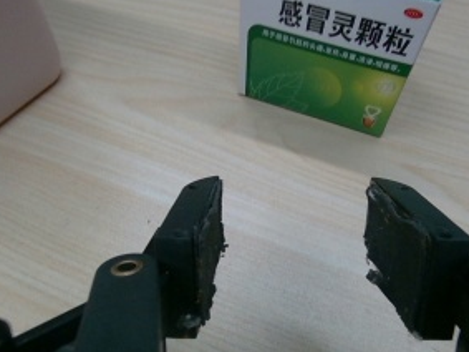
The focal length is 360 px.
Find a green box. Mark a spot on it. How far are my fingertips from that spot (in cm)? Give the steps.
Where the fingertips would meet: at (291, 203), depth ≈ 11.2 cm
Green box: at (332, 37), depth ≈ 16.5 cm
Ahead = object depth - fingertip depth = 16.5 - 11.2 = 5.3 cm
Right of the fingertips ≈ 2.3 cm
Down from the fingertips ≈ -7.3 cm
Distance = √(ahead² + right² + down²) = √(5.3² + 2.3² + (-7.3)²) = 9.3 cm
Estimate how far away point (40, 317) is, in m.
0.128
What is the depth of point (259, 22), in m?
0.173
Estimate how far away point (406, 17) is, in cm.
14.8
